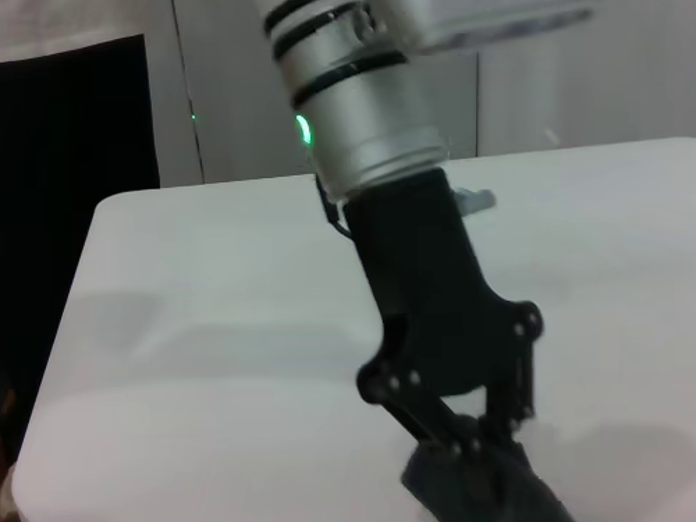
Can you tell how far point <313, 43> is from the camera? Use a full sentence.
The distance between the camera and point <313, 43> comes out to 32.4cm.
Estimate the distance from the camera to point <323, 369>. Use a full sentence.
The distance between the camera and point <323, 369> comes out to 52.9cm.
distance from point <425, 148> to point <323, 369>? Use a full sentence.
distance from point <425, 148> to point <323, 369> is roughly 23.4cm
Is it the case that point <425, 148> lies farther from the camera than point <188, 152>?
No.
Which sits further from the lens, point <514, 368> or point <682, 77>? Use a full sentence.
Between point <514, 368> and point <682, 77>, the one that lies farther from the camera is point <682, 77>.
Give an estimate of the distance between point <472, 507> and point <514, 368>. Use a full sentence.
The direct distance between point <472, 507> and point <514, 368> works out to 5.9cm.
